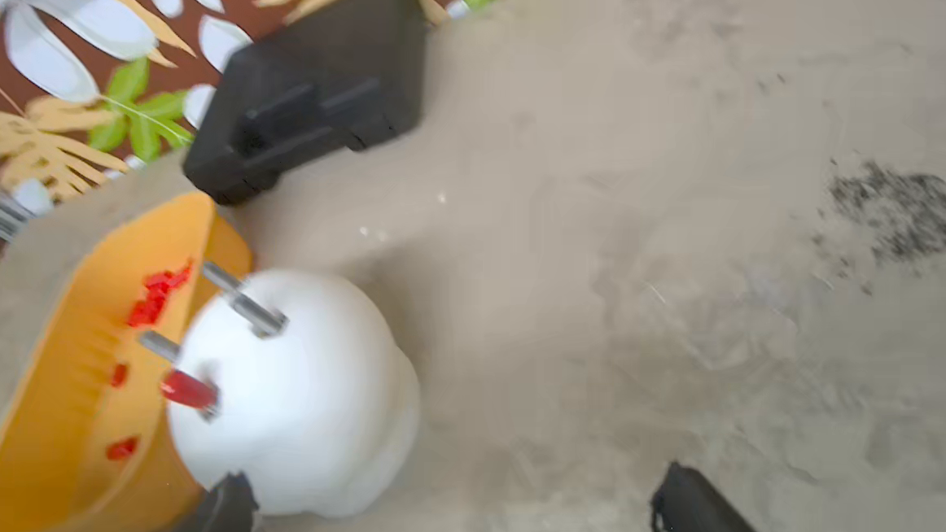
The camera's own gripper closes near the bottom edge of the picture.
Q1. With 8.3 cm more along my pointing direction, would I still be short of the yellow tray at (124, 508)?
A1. Yes

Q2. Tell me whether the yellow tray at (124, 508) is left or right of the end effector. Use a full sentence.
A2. The yellow tray at (124, 508) is positioned to the gripper's left.

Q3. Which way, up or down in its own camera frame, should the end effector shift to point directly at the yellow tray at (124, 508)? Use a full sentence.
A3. For the jaws to point directly at the yellow tray at (124, 508), the camera frame direction is down.

